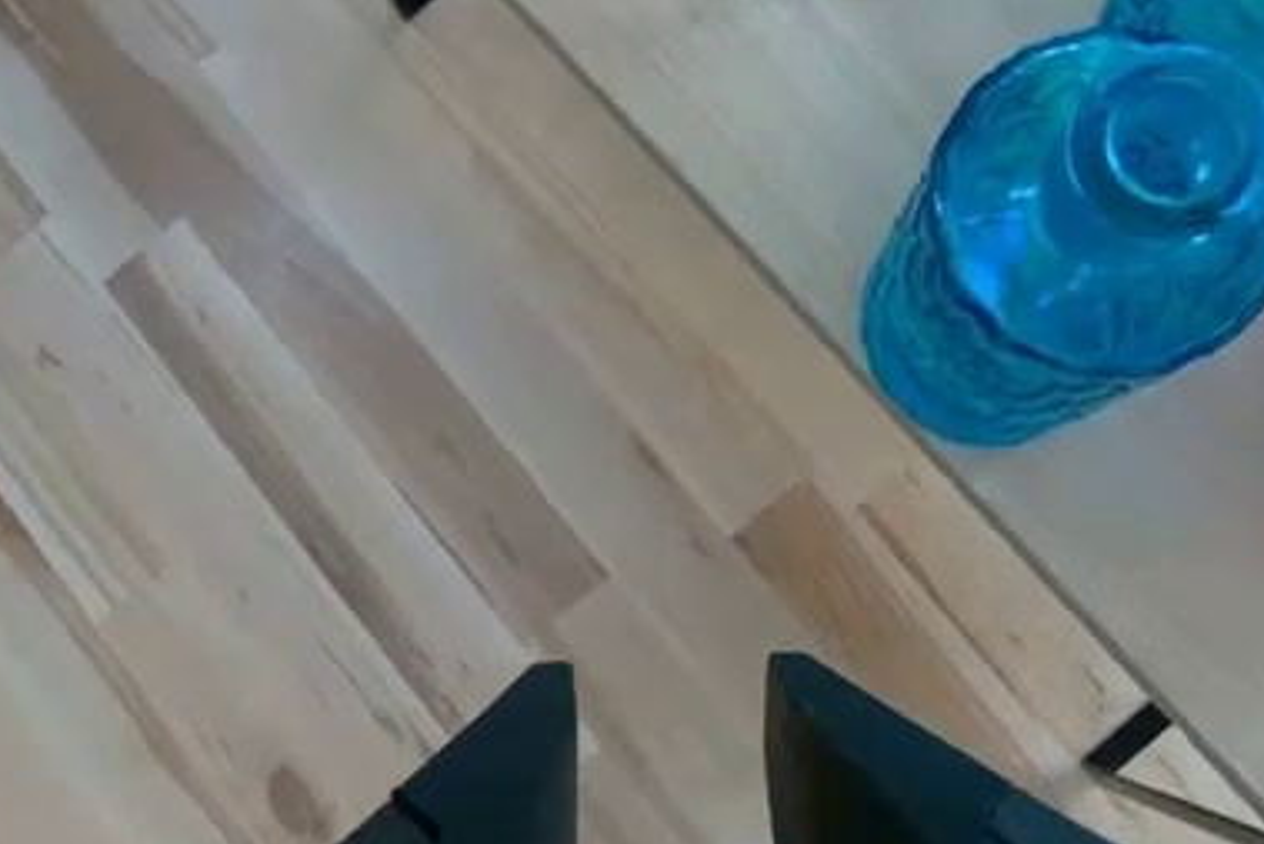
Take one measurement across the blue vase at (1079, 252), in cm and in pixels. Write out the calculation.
Real span ≈ 5.8 cm
Endpoints: (991, 76), (1143, 380)
Apparent span = sqrt((1143 - 991)^2 + (380 - 76)^2) = 340 px
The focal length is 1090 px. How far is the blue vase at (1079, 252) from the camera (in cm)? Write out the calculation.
Depth = focal length * real span / apparent span = 1090 * 5.8 / 340 = 18.6 cm
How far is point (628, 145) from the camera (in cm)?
43.6
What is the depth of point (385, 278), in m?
0.442
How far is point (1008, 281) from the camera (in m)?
0.183
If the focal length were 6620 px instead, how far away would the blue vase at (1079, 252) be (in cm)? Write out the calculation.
Depth = focal length * real span / apparent span = 6620 * 5.8 / 340 = 112.9 cm
